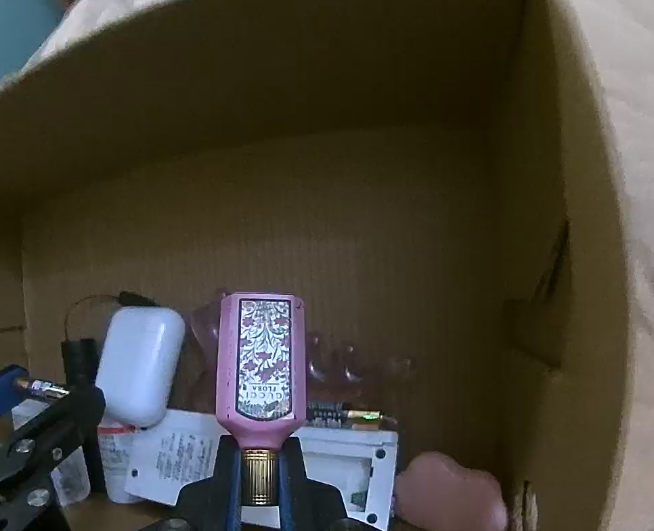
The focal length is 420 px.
Input: From the viewpoint of this shot, is the battery at pixel [41, 388] under 300 millimeters away? Write 1 for yes and 0 for no.
Output: 1
Input: Could you figure out which of the spot at pixel [65, 195] and the pink flowered perfume bottle at pixel [261, 366] is farther away?
Output: The spot at pixel [65, 195]
Input: Which is more close to camera, the spot at pixel [34, 299] or the spot at pixel [341, 291]?
Output: The spot at pixel [341, 291]
Input: Checking: how far is the spot at pixel [355, 333] from my camera right now?
Output: About 171 millimeters
